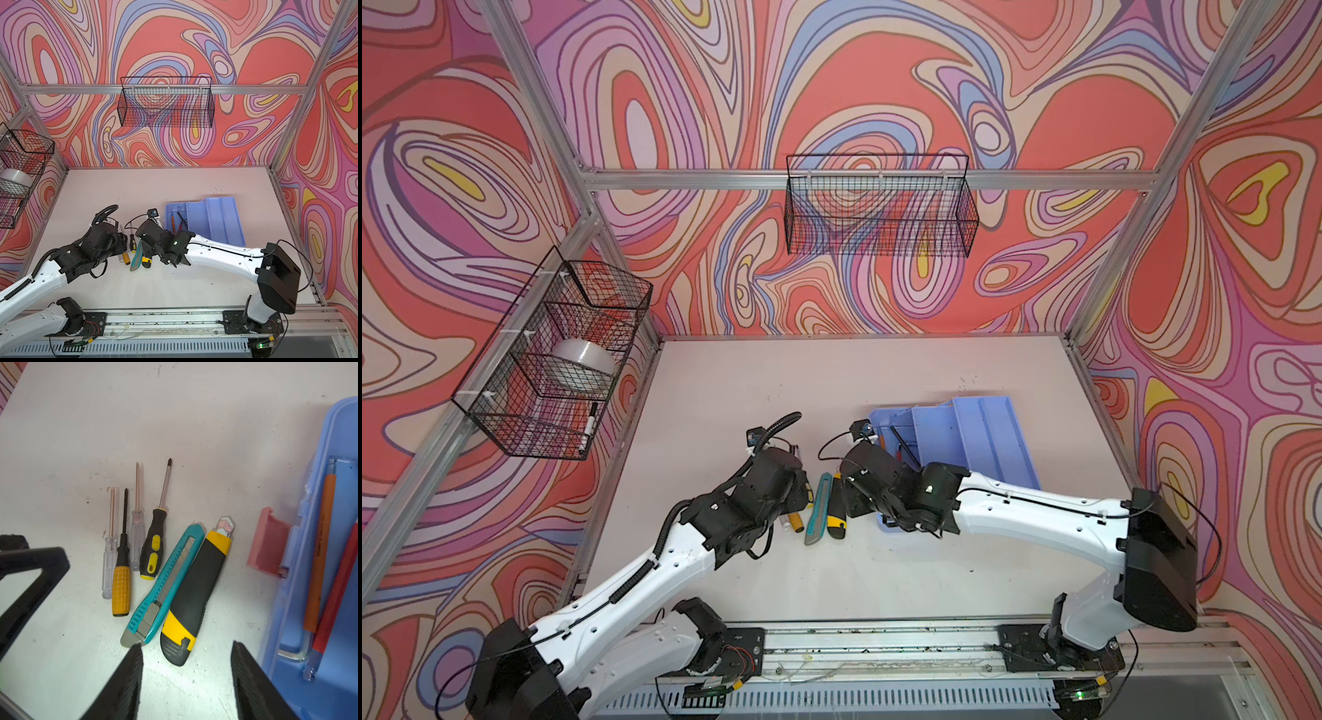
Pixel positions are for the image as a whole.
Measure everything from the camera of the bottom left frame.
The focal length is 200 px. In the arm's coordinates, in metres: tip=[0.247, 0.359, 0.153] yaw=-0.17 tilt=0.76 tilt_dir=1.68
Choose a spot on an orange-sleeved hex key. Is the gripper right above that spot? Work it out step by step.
Orange-sleeved hex key: pixel (319, 554)
Where the gripper would land: (213, 620)
Gap right in the image ~ 0.112 m
Gap up in the image ~ 0.064 m
Image right, in the arm's axes = (cos(yaw), sin(yaw)) = (cos(-0.17), sin(-0.17)) = (0.986, -0.169)
Image up, in the arm's axes = (-sin(yaw), cos(yaw)) = (0.169, 0.986)
Move = gap right * image right + gap up * image up = 0.112 * (0.986, -0.169) + 0.064 * (0.169, 0.986) = (0.121, 0.044) m
Goal = tip + move = (0.247, 0.359) + (0.121, 0.044) = (0.368, 0.403) m
Distance to move = sqrt(0.121**2 + 0.044**2) = 0.129 m
Lined up (within 0.02 m)? 0.129 >= 0.02, so no
